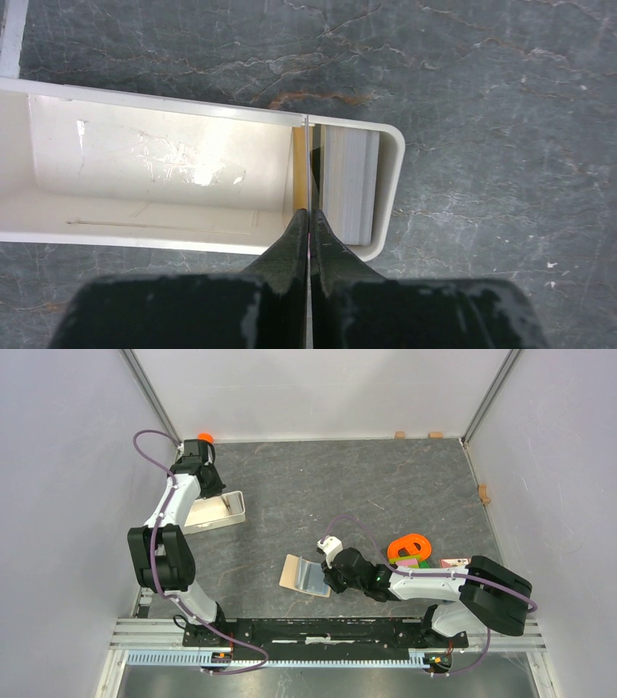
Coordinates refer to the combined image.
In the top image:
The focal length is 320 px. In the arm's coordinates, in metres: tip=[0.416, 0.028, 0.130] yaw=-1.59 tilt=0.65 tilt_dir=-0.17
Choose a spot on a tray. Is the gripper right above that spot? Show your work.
Tray: at (144, 189)
Spot straight below the gripper: (295, 167)
Offset right in the picture ≈ -0.119 m
Offset up in the picture ≈ -0.015 m
Picture right, in the arm's axes = (cos(yaw), sin(yaw)) = (cos(-1.59), sin(-1.59)) = (-0.019, -1.000)
Picture up, in the arm's axes = (-sin(yaw), cos(yaw)) = (1.000, -0.019)
Move = offset right × picture right + offset up × picture up = -0.119 × (-0.019, -1.000) + (-0.015) × (1.000, -0.019) = (-0.013, 0.119) m
Target = tip + move = (0.416, 0.028) + (-0.013, 0.119) = (0.403, 0.147) m
Distance to move = √((-0.013)² + 0.119²) = 0.120 m
Lined up (within 0.02 m)? 0.120 ≥ 0.02, so no
